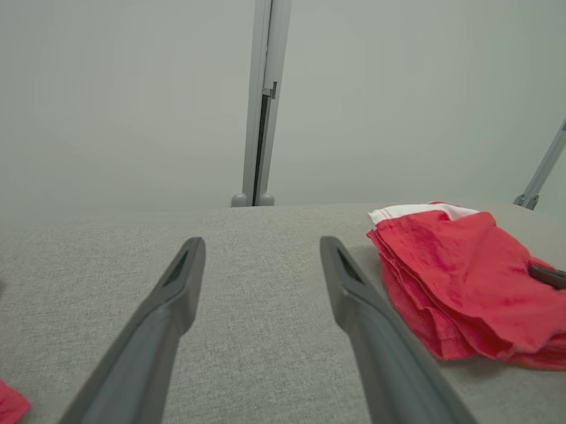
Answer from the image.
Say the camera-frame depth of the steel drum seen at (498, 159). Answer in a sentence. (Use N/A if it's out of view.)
N/A

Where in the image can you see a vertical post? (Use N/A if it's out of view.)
(257, 100)

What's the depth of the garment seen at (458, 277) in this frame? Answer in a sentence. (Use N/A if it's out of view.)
That's 22.1 cm.

